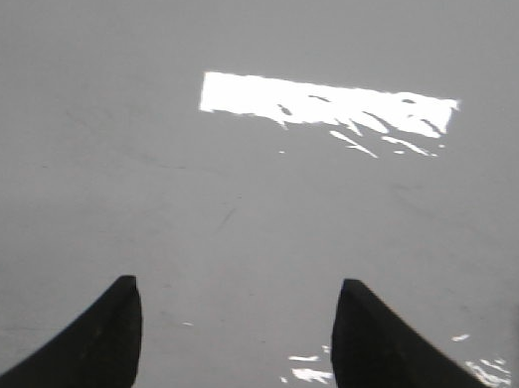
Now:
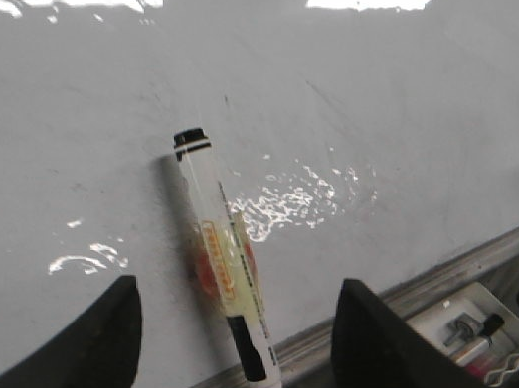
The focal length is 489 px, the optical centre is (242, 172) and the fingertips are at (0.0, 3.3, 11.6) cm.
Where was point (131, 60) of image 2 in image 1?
out of view
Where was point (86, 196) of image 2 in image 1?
[469, 319]
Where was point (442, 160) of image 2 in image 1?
out of view
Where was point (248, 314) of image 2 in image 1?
out of view
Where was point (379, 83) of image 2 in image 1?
out of view
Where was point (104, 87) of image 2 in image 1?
[496, 232]
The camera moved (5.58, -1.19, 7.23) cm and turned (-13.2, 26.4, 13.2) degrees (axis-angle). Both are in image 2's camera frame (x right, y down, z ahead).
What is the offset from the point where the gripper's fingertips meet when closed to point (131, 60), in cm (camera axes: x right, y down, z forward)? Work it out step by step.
In image 1: out of view, so can't triangulate
Depth by eye ≈ 20.4 cm
Right of the camera = (x - centre x) · depth / focal length = (131 - 242) · 20.4 / 489 = -4.6 cm
Down from the camera = (y - centre y) · depth / focal length = (60 - 172) · 20.4 / 489 = -4.7 cm
From the fingertips = (right, down, depth) - fingertips = (-4.6, -4.7, 20.4) - (0.0, 3.3, 11.6) = (-4.6, -8.0, 8.8) cm
Is that point where the fingertips would close? no
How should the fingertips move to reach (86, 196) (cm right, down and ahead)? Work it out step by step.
In image 1: (469, 319)
Lens distortion: small
Corrected for the turn = (469, 319) rotated by (13.2, -26.4, -13.2) degrees = (238, 169)
Disparity in x = 238 - 86 = 152 px
Pixels from centre = 238 - 242 = -4 px
Depth = (focal length · move right - pixels from centre · move ahead) / disparity = (489 · 5.58 - (-4) · 7.23) / 152 = (2728.62 - (-28.92)) / 152 = 2757.54 / 152 = 18.1 cm
Right of the camera = (x - centre x) · depth / focal length = (86 - 242) · 18.1 / 489 = -5.8 cm
Down from the camera = (y - centre y) · depth / focal length = (196 - 172) · 18.1 / 489 = 0.9 cm
From the fingertips = (right, down, depth) - fingertips = (-5.8, 0.9, 18.1) - (0.0, 3.3, 11.6) = (-5.8, -2.4, 6.5) cm
Is that point where the fingertips would close? no
